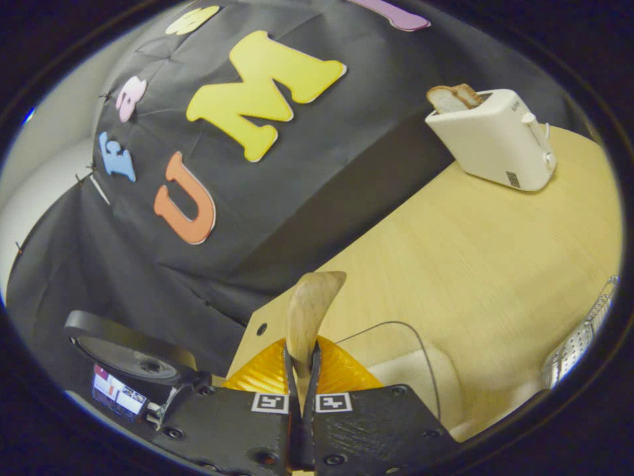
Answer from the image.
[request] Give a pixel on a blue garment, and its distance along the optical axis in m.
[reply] blue garment not found
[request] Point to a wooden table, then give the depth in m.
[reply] (474, 251), 0.268m
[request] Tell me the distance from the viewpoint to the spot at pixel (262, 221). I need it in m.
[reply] 0.623
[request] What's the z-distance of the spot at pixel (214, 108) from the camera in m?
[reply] 0.432
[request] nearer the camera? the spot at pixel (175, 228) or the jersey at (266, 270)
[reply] not in this picture
